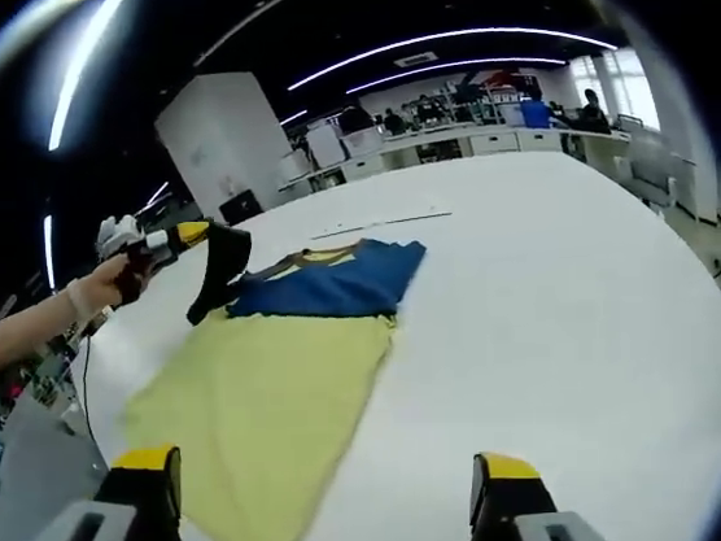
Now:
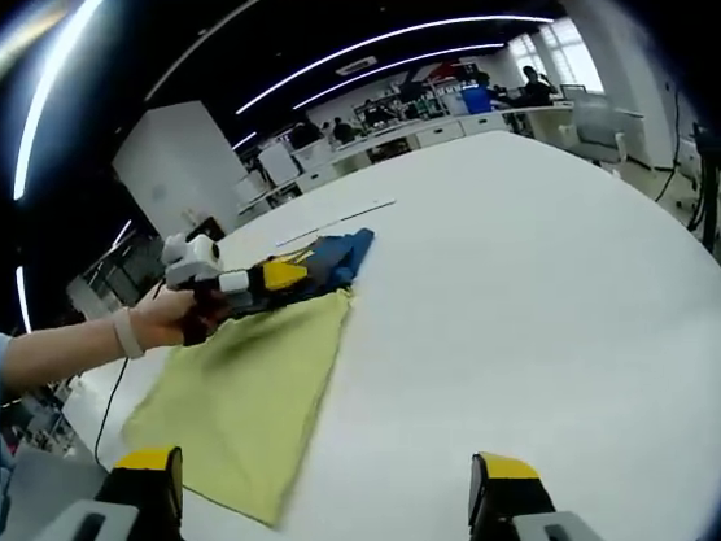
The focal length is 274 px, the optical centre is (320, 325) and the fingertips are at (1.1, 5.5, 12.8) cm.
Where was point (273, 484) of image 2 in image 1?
out of view
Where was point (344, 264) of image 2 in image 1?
[389, 280]
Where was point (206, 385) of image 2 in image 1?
[215, 384]
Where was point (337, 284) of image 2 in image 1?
[380, 307]
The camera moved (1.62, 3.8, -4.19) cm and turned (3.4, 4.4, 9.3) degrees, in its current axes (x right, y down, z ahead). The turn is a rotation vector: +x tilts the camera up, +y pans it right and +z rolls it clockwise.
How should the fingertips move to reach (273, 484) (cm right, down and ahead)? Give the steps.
Match in image 1: out of view, so can't triangulate
Depth by eye ≈ 16.5 cm
Right of the camera ≈ -3.3 cm
Down from the camera ≈ 11.0 cm
From the fingertips = (right, down, depth) - fingertips = (-3.3, 11.0, 16.5) - (1.1, 5.5, 12.8) = (-4.4, 5.5, 3.7) cm
Between the fingers? no
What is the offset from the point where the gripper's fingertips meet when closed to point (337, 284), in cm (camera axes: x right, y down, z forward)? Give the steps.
Match in image 1: (380, 307)
Lens distortion: small
Without the rotation = (380, 307) rotated by (-3.4, -4.4, -9.3) degrees = (356, 316)
Disparity in y = 316 - 284 = 32 px
Pixels from centre = 316 - 325 = -9 px
Depth = (focal length · move down - pixels from centre · move ahead) / disparity = (274 · 3.8 - (-9) · (-4.19)) / 32 = (1041.2 - 37.71) / 32 = 1003.49 / 32 = 31.4 cm
Right of the camera = (x - centre x) · depth / focal length = (337 - 320) · 31.4 / 274 = 1.9 cm
Down from the camera = (y - centre y) · depth / focal length = (284 - 325) · 31.4 / 274 = -4.7 cm
From the fingertips = (right, down, depth) - fingertips = (1.9, -4.7, 31.4) - (1.1, 5.5, 12.8) = (0.8, -10.2, 18.6) cm
Between the fingers? no
